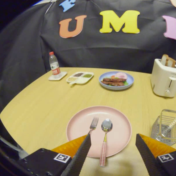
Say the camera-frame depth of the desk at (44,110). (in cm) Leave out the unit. 38.2
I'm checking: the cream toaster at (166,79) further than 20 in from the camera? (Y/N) N.
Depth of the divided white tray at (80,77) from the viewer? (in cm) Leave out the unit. 58.7
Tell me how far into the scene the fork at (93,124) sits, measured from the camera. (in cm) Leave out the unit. 27.8
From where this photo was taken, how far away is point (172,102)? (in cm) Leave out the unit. 29.9
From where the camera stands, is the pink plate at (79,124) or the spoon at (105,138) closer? spoon
